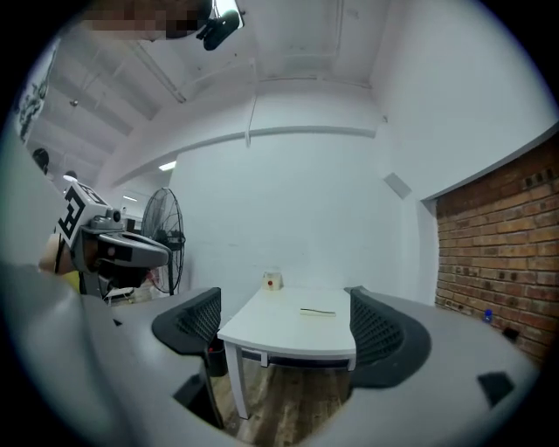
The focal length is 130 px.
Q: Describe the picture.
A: A fisheye view from a gripper shows a table with a couple of small items on it in a high-ceilinged room, with a large fan and another gripper-like device with a black-and-white marker on the left.
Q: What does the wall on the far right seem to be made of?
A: It seems to be made of bricks.
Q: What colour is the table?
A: The table is white.
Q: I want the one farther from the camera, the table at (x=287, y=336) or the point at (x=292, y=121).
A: I think the point at (x=292, y=121).
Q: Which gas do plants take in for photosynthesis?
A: Carbon dioxide
